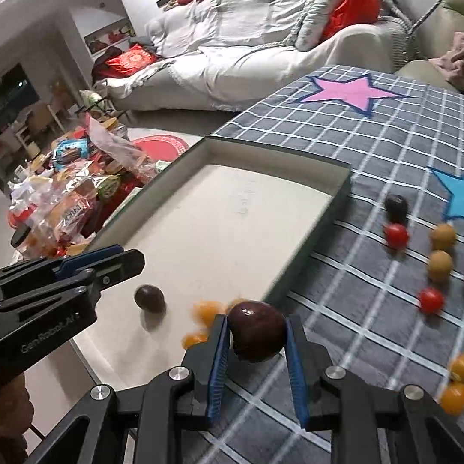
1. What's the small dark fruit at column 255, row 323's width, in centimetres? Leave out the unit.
2.2
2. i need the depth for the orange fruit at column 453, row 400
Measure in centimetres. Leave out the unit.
11.8
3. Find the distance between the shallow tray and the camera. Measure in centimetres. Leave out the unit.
27.1
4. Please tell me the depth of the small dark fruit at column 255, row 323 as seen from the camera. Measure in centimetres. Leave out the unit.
10.5
